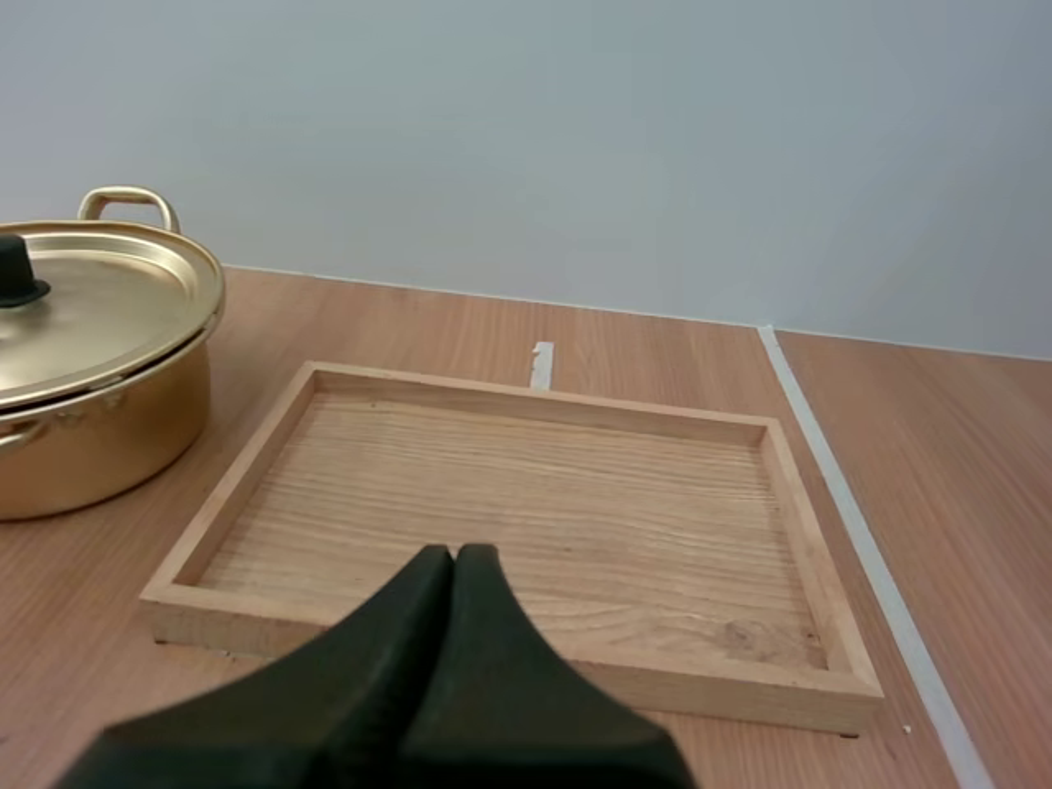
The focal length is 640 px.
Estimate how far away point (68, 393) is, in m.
0.237
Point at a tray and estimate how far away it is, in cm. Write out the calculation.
Position in the image: (655, 533)
Edges: (208, 501), (839, 580)
Size in the image = sqrt((839 - 208)^2 + (580 - 501)^2) = 636 px
Real size: about 25.9 cm
Depth = focal length * real size / size in the image = 640 * 25.9 / 636 = 26.1 cm
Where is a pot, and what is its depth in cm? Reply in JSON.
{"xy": [110, 304], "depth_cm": 28.2}
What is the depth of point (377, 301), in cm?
46.4
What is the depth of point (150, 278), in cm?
31.1
